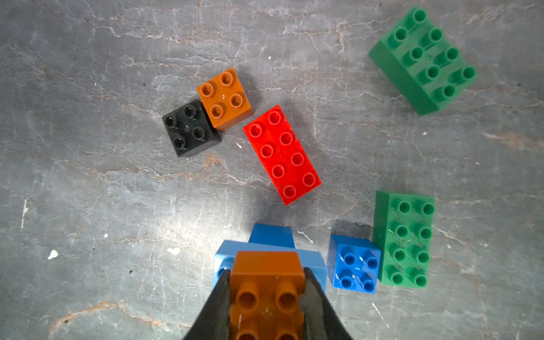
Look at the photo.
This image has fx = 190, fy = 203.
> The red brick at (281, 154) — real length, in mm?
Probably 63 mm.
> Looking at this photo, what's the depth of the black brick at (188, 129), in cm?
Maybe 14.3 cm.
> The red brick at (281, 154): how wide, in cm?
Around 3.1 cm, I'd say.
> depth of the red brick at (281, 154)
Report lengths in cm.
Looks like 14.0 cm.
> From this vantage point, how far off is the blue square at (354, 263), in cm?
Approximately 13.7 cm.
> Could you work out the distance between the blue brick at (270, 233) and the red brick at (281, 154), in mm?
The distance is about 57 mm.
